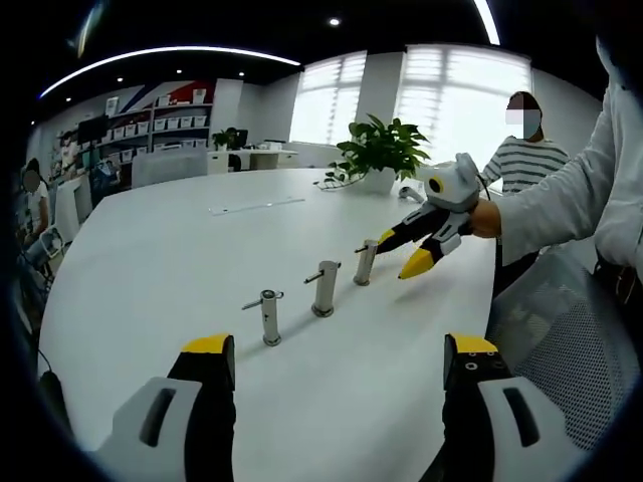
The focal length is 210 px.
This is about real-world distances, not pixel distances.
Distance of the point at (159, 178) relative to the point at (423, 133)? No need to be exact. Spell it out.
two hundred sixty-nine centimetres
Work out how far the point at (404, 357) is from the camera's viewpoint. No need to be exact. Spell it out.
twenty centimetres
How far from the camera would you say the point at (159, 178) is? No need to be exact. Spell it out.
seventy-four centimetres
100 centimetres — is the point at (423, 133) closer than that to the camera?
no
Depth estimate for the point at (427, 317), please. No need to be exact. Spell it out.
twenty-six centimetres
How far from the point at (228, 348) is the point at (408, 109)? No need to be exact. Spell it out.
three hundred one centimetres
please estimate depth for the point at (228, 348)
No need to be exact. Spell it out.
nine centimetres
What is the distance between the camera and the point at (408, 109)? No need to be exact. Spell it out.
two hundred twenty-six centimetres
